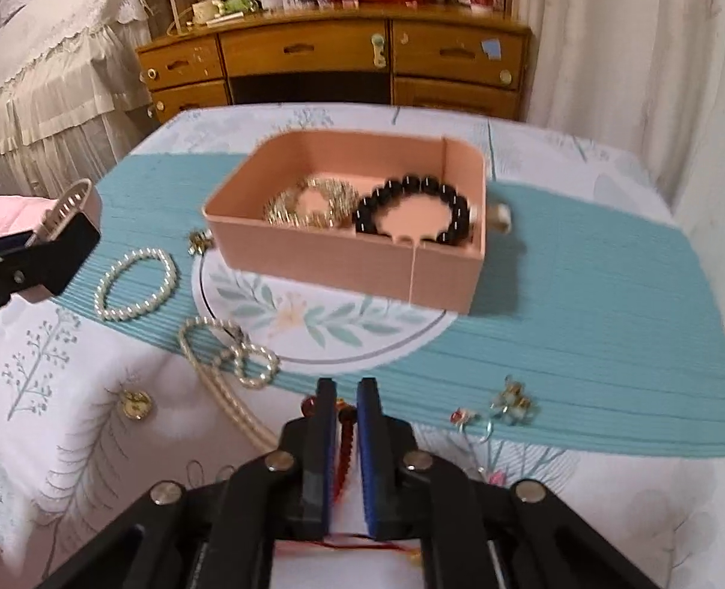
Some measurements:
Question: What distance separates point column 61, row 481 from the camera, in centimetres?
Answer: 14.4 centimetres

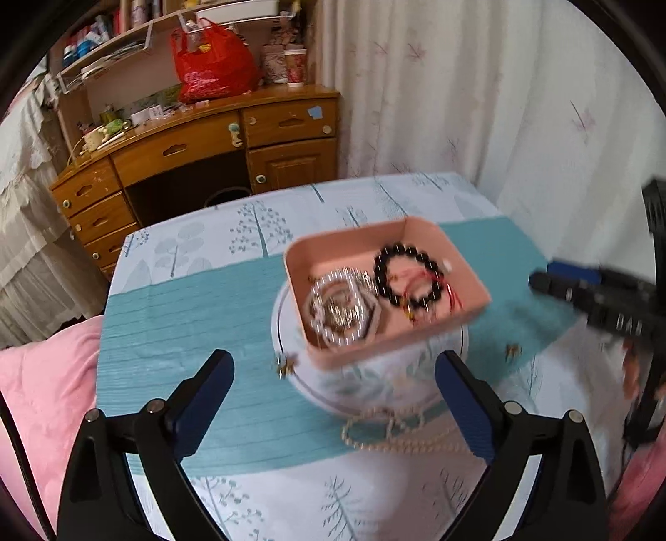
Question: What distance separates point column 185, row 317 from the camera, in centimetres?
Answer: 24.8 centimetres

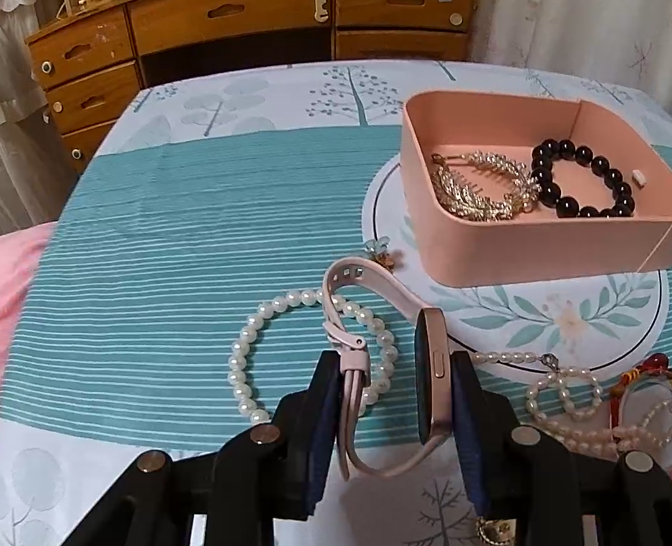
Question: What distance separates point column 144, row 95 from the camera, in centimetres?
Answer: 35.7 centimetres

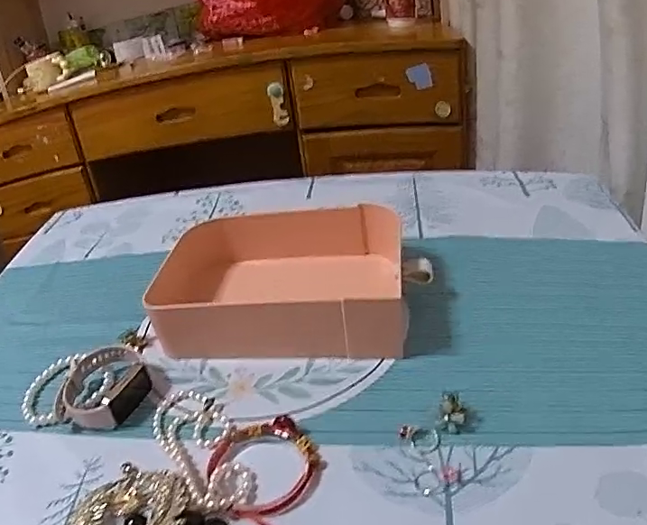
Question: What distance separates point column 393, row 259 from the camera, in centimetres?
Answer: 44.1 centimetres

